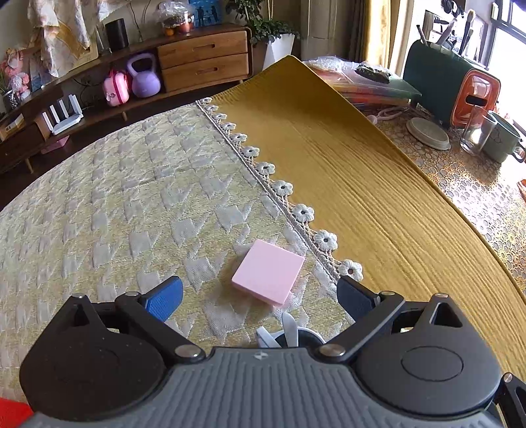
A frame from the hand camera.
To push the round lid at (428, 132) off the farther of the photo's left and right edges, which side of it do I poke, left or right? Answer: Right
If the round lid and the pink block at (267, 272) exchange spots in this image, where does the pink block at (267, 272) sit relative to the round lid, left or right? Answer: Right
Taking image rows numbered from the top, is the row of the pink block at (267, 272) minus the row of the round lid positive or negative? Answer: Positive
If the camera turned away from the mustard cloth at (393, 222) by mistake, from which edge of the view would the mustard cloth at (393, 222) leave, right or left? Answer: Right
